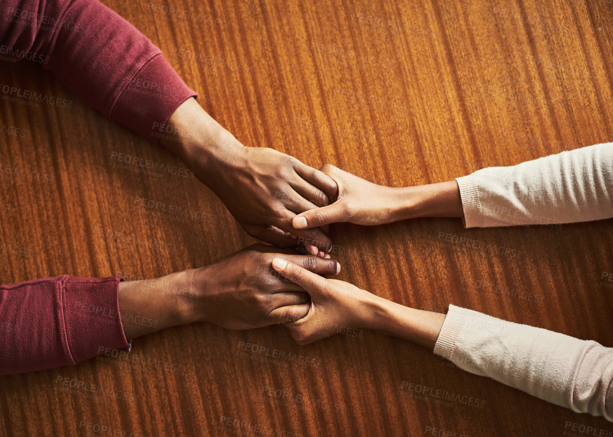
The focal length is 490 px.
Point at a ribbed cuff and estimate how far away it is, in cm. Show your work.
Location: (151, 99)
Opposite edges: (133, 129), (171, 67)
Span in pixels = sqrt((171 - 133)**2 + (129 - 67)**2) = 73 px
Actual span ~ 8.5 cm
Depth = focal length * actual span / span in pixels = 490 * 8.5 / 73 = 57.1 cm
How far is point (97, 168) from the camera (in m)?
0.604
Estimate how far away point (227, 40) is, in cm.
61.2
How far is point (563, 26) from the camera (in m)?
0.604
